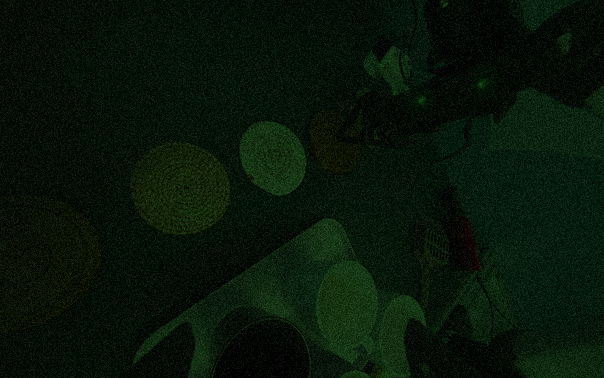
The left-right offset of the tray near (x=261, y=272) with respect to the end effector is 0.046 m to the left.
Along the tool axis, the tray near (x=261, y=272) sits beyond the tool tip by 0.157 m.
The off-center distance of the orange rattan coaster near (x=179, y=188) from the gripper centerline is 0.139 m to the left.
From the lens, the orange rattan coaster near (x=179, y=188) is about 0.253 m away.
